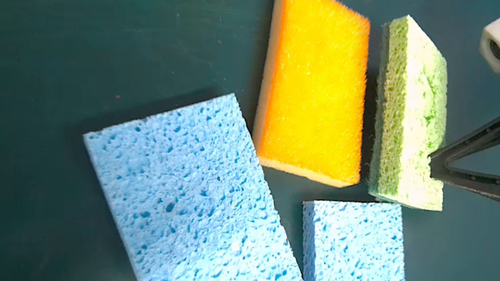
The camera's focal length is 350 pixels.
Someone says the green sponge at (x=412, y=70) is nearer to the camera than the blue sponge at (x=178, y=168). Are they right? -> no
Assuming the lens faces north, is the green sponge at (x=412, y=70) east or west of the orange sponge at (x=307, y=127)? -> east
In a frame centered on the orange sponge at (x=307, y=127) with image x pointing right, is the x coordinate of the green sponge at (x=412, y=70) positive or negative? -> positive
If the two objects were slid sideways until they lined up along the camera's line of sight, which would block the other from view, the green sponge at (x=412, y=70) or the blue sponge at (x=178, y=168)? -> the blue sponge
